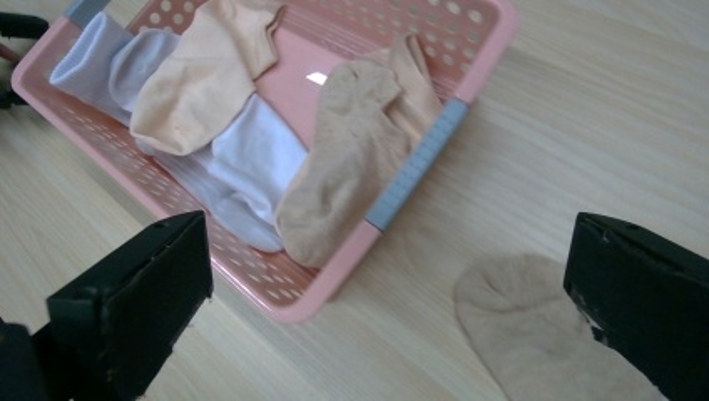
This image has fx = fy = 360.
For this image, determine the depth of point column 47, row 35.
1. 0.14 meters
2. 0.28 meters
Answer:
2.
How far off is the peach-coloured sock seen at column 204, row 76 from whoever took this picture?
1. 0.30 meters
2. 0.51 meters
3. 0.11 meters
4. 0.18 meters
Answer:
1.
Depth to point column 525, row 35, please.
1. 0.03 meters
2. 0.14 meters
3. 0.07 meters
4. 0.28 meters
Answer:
4.
